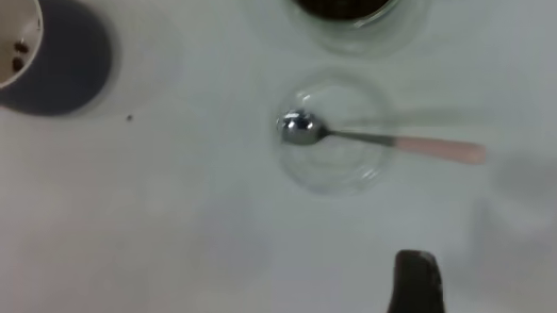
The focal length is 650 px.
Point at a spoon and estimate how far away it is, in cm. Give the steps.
Position in the image: (373, 137)
Edge pixels: (278, 125), (482, 146)
Size in pixels = sqrt((482 - 278)^2 + (146 - 125)^2) = 205 px
Physical size ≈ 14.7 cm
Depth = focal length * physical size / size in pixels = 650 * 14.7 / 205 = 46.6 cm
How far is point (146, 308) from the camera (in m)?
0.47
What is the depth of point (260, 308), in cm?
46.0
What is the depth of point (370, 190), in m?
0.46
